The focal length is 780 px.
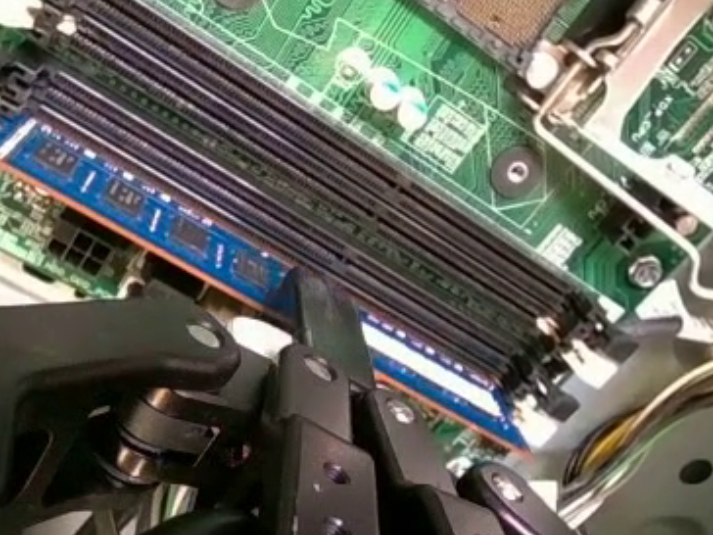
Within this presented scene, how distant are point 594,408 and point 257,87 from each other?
134 mm

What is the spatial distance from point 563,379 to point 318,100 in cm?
8.9

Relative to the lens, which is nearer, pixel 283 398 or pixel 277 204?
pixel 283 398

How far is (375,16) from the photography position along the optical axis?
16.5cm

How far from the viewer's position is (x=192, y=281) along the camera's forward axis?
172mm

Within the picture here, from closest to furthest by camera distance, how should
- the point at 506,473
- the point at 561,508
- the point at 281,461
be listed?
the point at 281,461 → the point at 506,473 → the point at 561,508

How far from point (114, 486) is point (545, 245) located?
4.96 inches

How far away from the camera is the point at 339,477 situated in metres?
0.094

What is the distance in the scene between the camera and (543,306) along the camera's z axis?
0.193 metres

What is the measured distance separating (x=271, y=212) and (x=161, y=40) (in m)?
0.043

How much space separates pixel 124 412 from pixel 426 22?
10.7 centimetres

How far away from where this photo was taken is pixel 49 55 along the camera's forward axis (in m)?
0.153

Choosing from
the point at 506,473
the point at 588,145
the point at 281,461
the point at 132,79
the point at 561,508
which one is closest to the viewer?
the point at 281,461

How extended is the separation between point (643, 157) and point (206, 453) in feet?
0.380

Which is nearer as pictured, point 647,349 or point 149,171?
point 149,171

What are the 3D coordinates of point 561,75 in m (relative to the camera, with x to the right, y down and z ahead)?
(0.043, -0.040, 0.174)

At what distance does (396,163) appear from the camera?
0.576 ft

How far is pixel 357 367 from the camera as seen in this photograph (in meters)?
0.134

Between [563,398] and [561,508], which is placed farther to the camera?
[561,508]

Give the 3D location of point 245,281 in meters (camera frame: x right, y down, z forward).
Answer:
(-0.023, 0.003, 0.160)

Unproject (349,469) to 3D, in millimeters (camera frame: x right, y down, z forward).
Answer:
(-1, 25, 95)

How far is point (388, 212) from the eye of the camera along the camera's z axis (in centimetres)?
17.7

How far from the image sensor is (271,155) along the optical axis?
0.170 m
